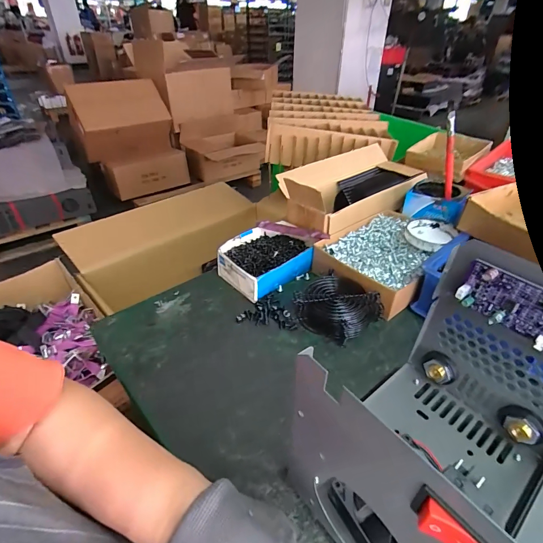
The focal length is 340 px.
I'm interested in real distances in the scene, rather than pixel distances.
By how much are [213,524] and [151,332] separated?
11.41 inches

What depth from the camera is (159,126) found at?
2.153m

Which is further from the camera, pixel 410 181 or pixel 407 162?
pixel 407 162

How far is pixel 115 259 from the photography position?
85.9cm

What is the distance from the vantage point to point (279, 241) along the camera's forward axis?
0.615 metres

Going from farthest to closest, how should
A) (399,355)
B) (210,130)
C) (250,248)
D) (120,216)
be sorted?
1. (210,130)
2. (120,216)
3. (250,248)
4. (399,355)

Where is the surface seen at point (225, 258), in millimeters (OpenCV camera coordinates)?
(-73, -20, 540)

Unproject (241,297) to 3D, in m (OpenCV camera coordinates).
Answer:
(-0.047, 0.040, 0.529)

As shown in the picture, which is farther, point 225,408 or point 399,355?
point 399,355

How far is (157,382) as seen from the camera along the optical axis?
41.2cm

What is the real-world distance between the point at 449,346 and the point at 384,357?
91mm

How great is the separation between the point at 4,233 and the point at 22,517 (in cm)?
205.6

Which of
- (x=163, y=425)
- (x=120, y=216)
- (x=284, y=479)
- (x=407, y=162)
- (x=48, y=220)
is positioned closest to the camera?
(x=284, y=479)

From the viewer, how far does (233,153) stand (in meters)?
2.346

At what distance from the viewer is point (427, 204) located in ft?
1.982

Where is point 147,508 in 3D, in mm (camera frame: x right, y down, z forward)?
(-90, 171, 245)

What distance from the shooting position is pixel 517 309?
0.919 ft

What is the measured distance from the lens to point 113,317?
0.494 metres

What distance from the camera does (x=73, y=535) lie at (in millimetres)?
226

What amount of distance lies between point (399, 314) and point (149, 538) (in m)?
0.407

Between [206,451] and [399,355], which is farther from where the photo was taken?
[399,355]

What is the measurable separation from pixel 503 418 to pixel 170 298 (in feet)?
1.458

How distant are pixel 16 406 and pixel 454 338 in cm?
39.9
